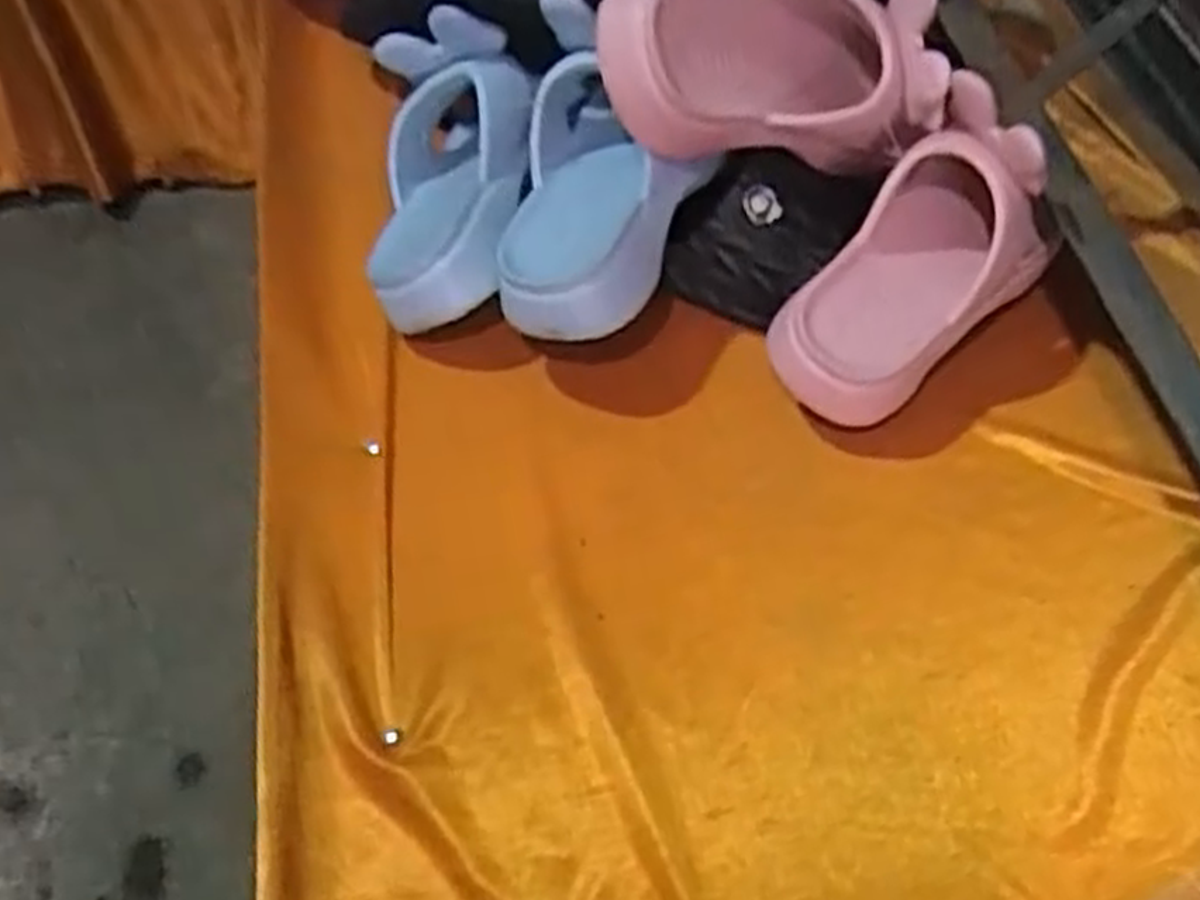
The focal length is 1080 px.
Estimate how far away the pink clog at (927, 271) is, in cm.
63.6
